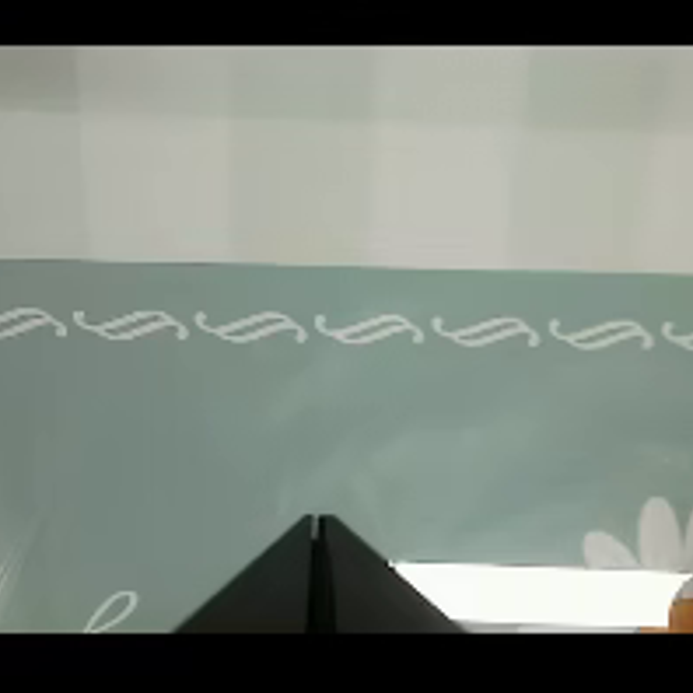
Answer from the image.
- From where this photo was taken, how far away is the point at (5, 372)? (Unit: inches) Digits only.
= 9.8
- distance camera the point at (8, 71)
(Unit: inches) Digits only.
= 8.6
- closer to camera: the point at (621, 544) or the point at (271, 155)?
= point at (271, 155)
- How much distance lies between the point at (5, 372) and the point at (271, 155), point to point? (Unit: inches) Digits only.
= 4.2
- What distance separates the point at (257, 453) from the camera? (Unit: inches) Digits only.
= 10.6
